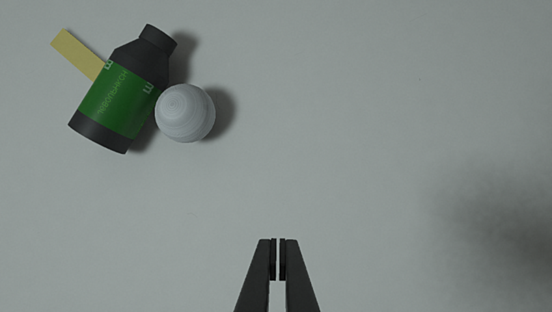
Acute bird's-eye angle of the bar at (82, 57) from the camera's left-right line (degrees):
40°
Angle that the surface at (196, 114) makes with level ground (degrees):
49°
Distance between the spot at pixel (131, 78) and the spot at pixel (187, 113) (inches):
2 inches
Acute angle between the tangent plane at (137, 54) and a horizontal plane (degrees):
35°
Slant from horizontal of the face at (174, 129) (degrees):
48°
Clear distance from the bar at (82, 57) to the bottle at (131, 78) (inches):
1 inch
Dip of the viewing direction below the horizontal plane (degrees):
74°
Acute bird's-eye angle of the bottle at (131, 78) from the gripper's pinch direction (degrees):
60°
